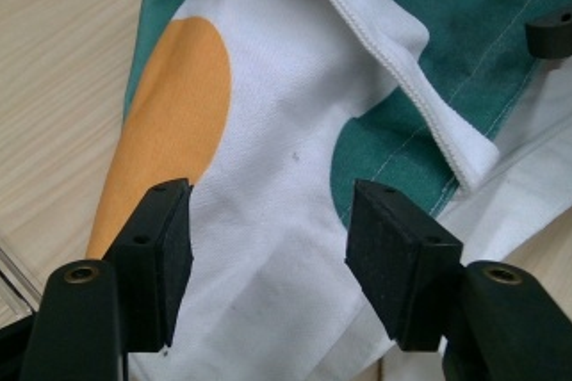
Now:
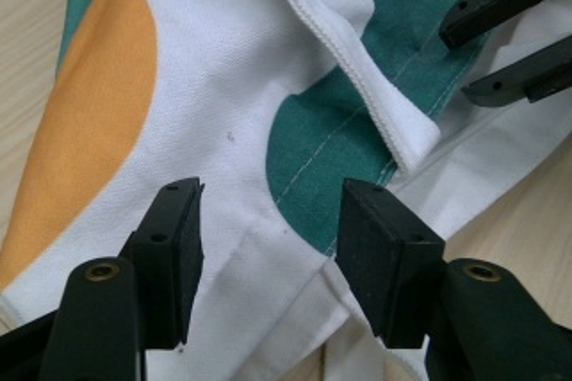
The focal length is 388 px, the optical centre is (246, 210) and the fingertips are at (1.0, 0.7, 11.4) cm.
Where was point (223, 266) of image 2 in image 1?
[292, 275]
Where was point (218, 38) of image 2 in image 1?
[287, 67]
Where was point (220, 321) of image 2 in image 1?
[284, 330]
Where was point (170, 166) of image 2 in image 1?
[241, 183]
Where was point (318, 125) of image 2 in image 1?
[379, 146]
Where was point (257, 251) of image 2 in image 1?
[323, 263]
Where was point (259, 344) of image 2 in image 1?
[328, 352]
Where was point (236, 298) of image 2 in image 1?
[305, 306]
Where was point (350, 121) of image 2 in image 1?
[408, 143]
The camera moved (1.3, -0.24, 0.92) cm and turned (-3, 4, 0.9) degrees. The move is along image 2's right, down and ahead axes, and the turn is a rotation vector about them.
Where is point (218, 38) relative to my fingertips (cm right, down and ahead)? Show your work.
Match in image 1: (287, 67)
Lens distortion: small
With the camera's turn undone = (287, 67) rotated by (3, -4, -0.9) degrees = (258, 44)
Disparity in x = 258 - 218 = 40 px
Pixels from centre = 258 - 246 = 12 px
Depth = (focal length * move right - pixels from centre * move ahead) / disparity = (388 * 1.3 - 12 * 0.92) / 40 = (504.4 - 11.04) / 40 = 493.36 / 40 = 12.3 cm
Right of the camera = (x - centre x) * depth / focal length = (218 - 246) * 12.3 / 388 = -0.9 cm
Down from the camera = (y - centre y) * depth / focal length = (38 - 210) * 12.3 / 388 = -5.5 cm
Offset = (right, down, depth) - fingertips = (-0.9, -5.5, 12.3) - (1.0, 0.7, 11.4) = (-1.9, -6.2, 0.9) cm
Would closing now pinch that exact spot? no
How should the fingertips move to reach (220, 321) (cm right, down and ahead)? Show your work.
Match in image 1: (284, 330)
Lens distortion: small
With the camera's turn undone = (284, 330) rotated by (3, -4, -0.9) degrees = (258, 307)
Disparity in x = 258 - 220 = 38 px
Pixels from centre = 258 - 246 = 12 px
Depth = (focal length * move right - pixels from centre * move ahead) / disparity = (388 * 1.3 - 12 * 0.92) / 38 = (504.4 - 11.04) / 38 = 493.36 / 38 = 13.0 cm
Right of the camera = (x - centre x) * depth / focal length = (220 - 246) * 13.0 / 388 = -0.9 cm
Down from the camera = (y - centre y) * depth / focal length = (321 - 210) * 13.0 / 388 = 3.7 cm
Offset = (right, down, depth) - fingertips = (-0.9, 3.7, 13.0) - (1.0, 0.7, 11.4) = (-1.9, 3.0, 1.6) cm
Would closing now pinch that exact spot? no
